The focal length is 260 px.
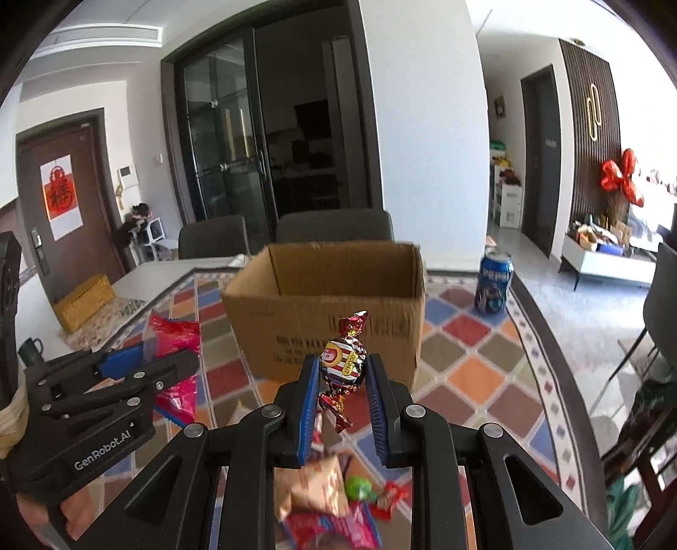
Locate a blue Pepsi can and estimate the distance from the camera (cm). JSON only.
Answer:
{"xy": [493, 281], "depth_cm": 39.1}

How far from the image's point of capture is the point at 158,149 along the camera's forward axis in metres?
1.466

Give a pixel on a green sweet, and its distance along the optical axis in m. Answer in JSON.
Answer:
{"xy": [359, 487], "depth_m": 0.199}

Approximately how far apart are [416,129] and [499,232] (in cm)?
237.3

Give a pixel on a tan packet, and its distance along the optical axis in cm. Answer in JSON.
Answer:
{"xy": [315, 482], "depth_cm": 19.6}

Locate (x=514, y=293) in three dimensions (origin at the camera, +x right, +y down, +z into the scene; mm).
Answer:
(371, 4, 475)

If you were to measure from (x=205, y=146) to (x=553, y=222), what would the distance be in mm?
3389

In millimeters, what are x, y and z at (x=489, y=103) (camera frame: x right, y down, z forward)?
(2461, -3145, 2995)

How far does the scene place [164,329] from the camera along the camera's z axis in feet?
0.465

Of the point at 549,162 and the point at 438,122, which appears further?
the point at 549,162

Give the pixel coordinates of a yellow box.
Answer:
(85, 301)

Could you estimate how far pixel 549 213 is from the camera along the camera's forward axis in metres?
2.183

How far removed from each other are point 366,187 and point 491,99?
12.118ft

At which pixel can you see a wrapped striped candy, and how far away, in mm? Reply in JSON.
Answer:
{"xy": [344, 364], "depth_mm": 115}

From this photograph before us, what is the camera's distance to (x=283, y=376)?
1.126ft

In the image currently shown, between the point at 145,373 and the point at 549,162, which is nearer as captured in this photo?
the point at 145,373

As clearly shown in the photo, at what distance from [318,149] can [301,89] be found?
3.042 feet

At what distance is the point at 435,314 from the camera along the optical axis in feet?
1.485

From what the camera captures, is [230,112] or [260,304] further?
[230,112]

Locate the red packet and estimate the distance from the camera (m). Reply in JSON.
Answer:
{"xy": [176, 334], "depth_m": 0.141}

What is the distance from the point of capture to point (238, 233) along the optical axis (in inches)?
36.61

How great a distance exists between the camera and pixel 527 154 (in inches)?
91.18

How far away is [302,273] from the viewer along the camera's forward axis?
414 millimetres
